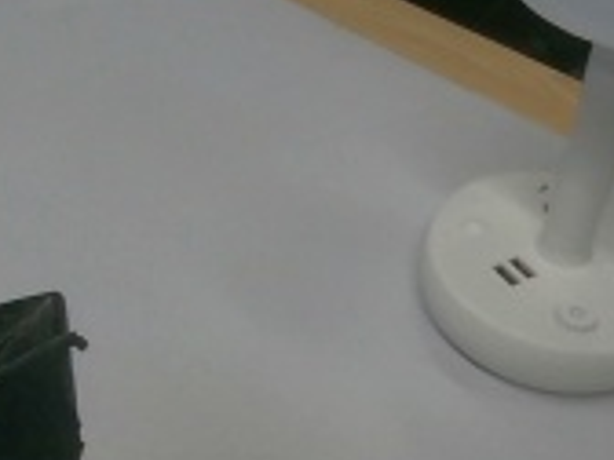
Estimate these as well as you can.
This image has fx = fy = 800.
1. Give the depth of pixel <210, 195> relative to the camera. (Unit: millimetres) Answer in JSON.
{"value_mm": 401}
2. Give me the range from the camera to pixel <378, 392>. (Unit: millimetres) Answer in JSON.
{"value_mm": 308}
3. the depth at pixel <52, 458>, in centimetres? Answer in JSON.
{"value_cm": 8.2}
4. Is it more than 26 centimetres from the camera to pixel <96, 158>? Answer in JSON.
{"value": true}
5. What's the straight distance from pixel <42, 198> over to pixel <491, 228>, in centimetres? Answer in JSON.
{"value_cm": 21.5}
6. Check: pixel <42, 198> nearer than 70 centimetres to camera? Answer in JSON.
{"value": true}
